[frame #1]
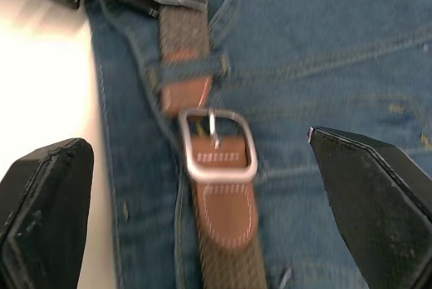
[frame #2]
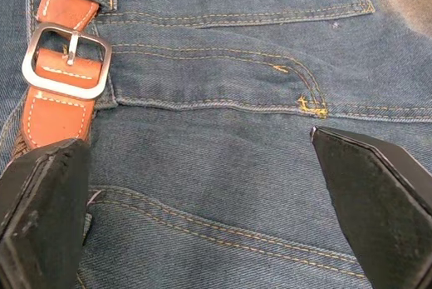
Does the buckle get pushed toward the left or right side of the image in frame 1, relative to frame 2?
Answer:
right
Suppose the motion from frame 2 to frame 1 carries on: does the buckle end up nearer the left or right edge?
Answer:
right
